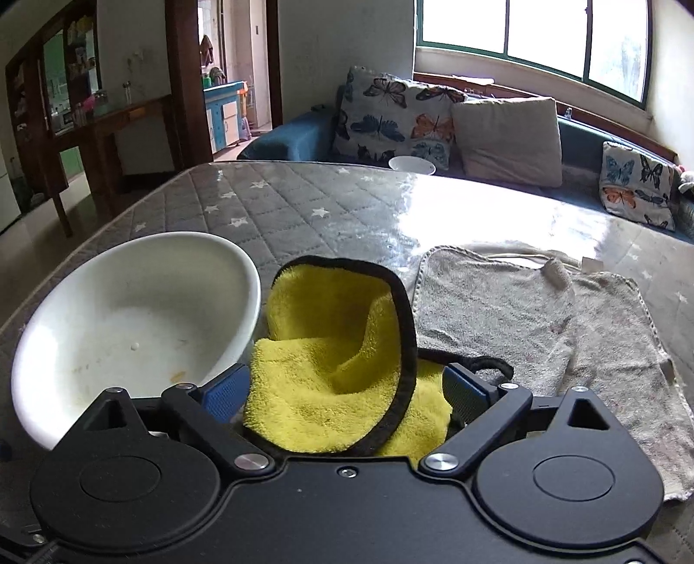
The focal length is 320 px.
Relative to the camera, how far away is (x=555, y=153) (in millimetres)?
1317

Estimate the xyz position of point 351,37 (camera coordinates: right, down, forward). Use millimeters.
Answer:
(28, -1396, 1410)

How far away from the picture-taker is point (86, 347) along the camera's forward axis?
0.213 meters

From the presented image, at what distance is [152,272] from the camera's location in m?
0.270

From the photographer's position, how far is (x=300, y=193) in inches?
17.34

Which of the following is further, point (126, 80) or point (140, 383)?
point (126, 80)

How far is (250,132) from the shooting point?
338.1 centimetres

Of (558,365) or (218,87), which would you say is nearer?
(558,365)

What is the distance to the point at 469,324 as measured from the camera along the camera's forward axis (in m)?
0.250

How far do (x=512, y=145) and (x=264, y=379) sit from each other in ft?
5.423

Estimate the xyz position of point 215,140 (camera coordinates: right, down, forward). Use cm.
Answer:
(-124.5, -139.8, 268.0)

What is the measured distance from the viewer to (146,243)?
10.79 inches

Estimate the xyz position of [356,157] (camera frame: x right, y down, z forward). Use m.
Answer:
(0.047, -0.650, 1.532)

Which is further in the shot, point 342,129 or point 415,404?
point 342,129

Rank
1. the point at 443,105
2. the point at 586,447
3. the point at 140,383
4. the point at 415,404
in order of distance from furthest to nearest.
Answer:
the point at 443,105 → the point at 140,383 → the point at 415,404 → the point at 586,447

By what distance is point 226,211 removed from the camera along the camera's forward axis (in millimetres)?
402

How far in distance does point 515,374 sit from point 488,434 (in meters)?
0.172

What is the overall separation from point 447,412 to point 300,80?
1978 mm

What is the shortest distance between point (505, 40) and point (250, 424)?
2.771m

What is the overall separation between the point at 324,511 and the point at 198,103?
8.591 ft

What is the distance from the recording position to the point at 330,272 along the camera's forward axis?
235 mm

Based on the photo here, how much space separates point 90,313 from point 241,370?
0.740 ft

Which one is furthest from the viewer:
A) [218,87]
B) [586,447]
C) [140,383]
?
[218,87]
